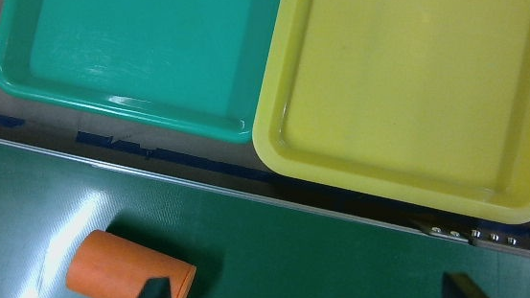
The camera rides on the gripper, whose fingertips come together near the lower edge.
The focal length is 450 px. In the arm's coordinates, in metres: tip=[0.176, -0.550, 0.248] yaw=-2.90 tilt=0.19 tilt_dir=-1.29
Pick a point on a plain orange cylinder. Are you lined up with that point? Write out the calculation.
Plain orange cylinder: pixel (109, 270)
Where the gripper would land: (289, 219)
Gap right in the image ~ -0.129 m
Gap up in the image ~ -0.030 m
Image right, in the arm's axes = (cos(yaw), sin(yaw)) = (cos(-2.90), sin(-2.90)) = (-0.971, -0.239)
Image up, in the arm's axes = (-sin(yaw), cos(yaw)) = (0.239, -0.971)
Move = gap right * image right + gap up * image up = -0.129 * (-0.971, -0.239) + (-0.030) * (0.239, -0.971) = (0.118, 0.060) m
New position = tip + move = (0.176, -0.550) + (0.118, 0.060) = (0.294, -0.490) m
Distance to move = sqrt(0.118**2 + 0.060**2) = 0.132 m
Lined up (within 0.02 m)? 0.132 >= 0.02, so no
